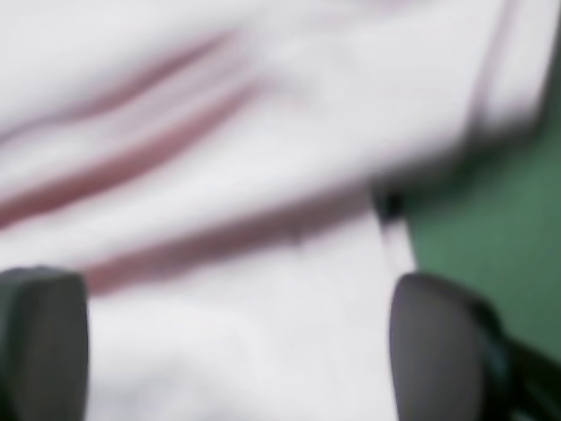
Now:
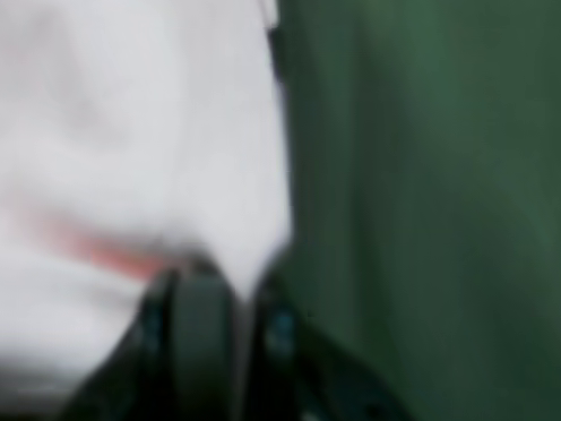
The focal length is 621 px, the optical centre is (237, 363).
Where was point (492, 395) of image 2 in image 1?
out of view
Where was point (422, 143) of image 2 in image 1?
out of view
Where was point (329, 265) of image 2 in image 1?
out of view
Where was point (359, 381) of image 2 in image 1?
on the gripper
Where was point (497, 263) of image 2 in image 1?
out of view
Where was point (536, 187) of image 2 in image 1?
out of view
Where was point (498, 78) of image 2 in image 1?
out of view
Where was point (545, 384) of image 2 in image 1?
out of view
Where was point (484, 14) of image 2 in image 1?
out of view
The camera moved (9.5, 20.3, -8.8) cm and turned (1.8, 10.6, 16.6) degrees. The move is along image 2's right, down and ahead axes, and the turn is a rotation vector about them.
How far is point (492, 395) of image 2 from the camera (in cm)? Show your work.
Same point in image 1: out of view, so can't triangulate
Depth: about 19.7 cm
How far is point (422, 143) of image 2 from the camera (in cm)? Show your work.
Same point in image 1: out of view, so can't triangulate
Depth: about 21.3 cm
